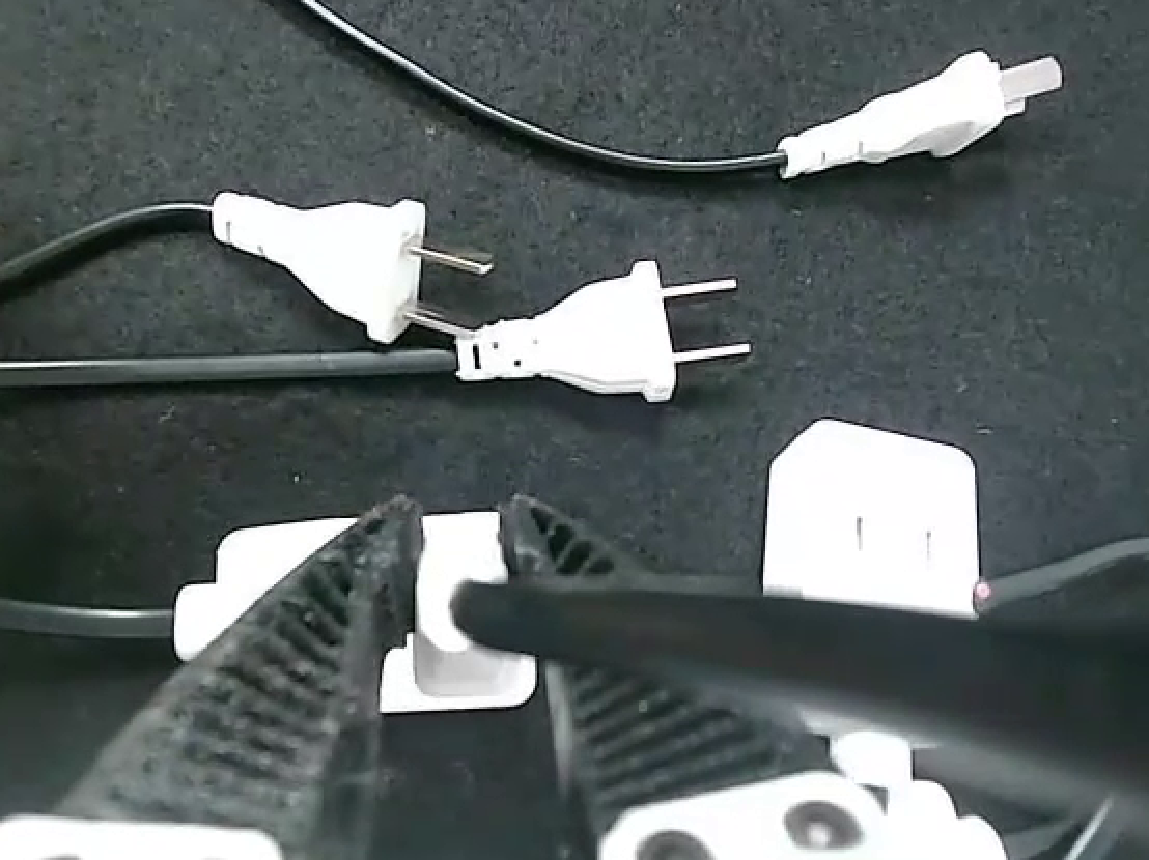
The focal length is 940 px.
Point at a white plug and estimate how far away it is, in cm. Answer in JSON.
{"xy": [938, 117], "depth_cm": 17.8}
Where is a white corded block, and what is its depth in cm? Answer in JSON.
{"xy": [440, 672], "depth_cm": 12.5}
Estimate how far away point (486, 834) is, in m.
0.155
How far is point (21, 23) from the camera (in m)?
0.185
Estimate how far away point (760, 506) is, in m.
0.173
